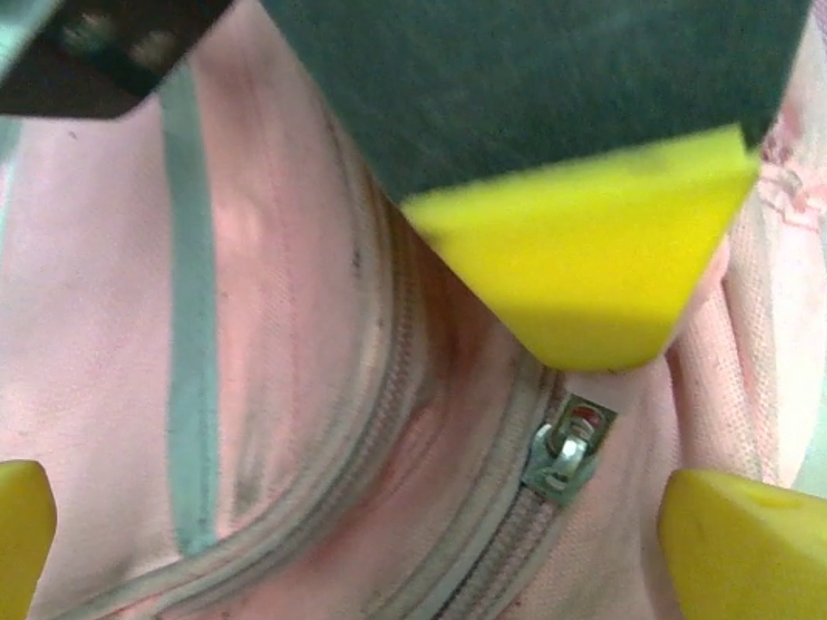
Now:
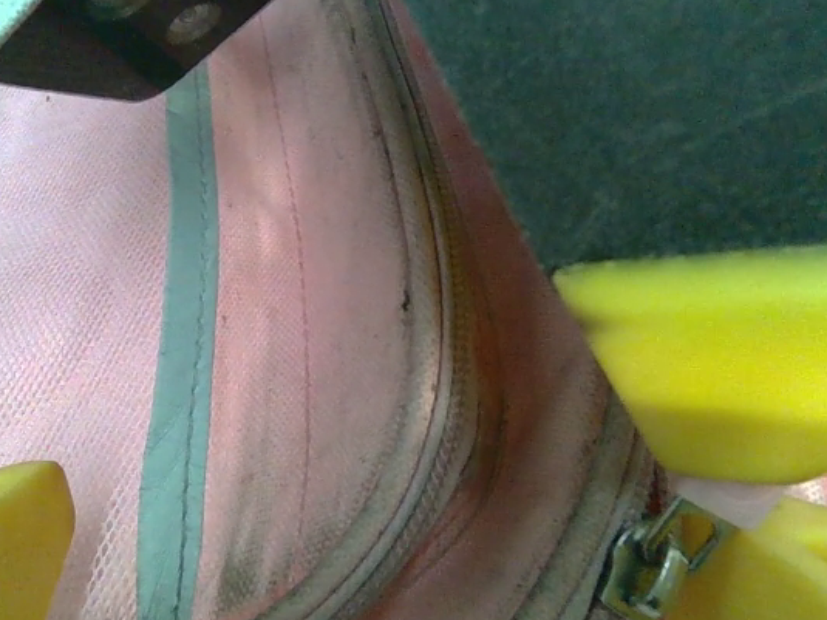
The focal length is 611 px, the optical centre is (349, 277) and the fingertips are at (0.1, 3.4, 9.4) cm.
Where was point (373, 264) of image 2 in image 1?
[334, 234]
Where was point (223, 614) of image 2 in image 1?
[237, 519]
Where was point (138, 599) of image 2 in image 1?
[172, 517]
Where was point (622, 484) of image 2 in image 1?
[540, 387]
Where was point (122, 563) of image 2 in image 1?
[163, 492]
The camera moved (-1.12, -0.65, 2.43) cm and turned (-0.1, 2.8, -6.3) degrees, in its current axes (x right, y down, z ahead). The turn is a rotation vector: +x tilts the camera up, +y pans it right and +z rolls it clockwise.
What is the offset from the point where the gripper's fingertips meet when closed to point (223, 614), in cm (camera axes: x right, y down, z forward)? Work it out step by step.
In image 1: (237, 519)
Lens distortion: small
Without the rotation = (237, 519) rotated by (0.1, -2.8, 6.3) degrees = (180, 505)
Disparity in y = 505 - 614 = -109 px
Pixels from centre = 505 - 277 = 228 px
Depth = (focal length * move down - pixels from centre * move ahead) / disparity = (611 * (-0.65) - 228 * 2.43) / (-109) = (-397.15 - 554.04) / (-109) = -951.19 / (-109) = 8.7 cm
Right of the camera = (x - centre x) * depth / focal length = (223 - 349) * 8.7 / 611 = -1.8 cm
Down from the camera = (y - centre y) * depth / focal length = (614 - 277) * 8.7 / 611 = 4.8 cm
From the fingertips = (right, down, depth) - fingertips = (-1.8, 4.8, 8.7) - (0.1, 3.4, 9.4) = (-1.9, 1.4, -0.7) cm
Between the fingers? maybe
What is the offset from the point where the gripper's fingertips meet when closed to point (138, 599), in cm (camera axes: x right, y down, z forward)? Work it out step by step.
In image 1: (172, 517)
Lens distortion: small
Without the rotation = (172, 517) rotated by (0.1, -2.8, 6.3) degrees = (114, 497)
Disparity in y = 497 - 599 = -102 px
Pixels from centre = 497 - 277 = 220 px
Depth = (focal length * move down - pixels from centre * move ahead) / disparity = (611 * (-0.65) - 220 * 2.43) / (-102) = (-397.15 - 534.6) / (-102) = -931.75 / (-102) = 9.1 cm
Right of the camera = (x - centre x) * depth / focal length = (138 - 349) * 9.1 / 611 = -3.1 cm
Down from the camera = (y - centre y) * depth / focal length = (599 - 277) * 9.1 / 611 = 4.8 cm
From the fingertips = (right, down, depth) - fingertips = (-3.1, 4.8, 9.1) - (0.1, 3.4, 9.4) = (-3.2, 1.4, -0.3) cm
Between the fingers? maybe
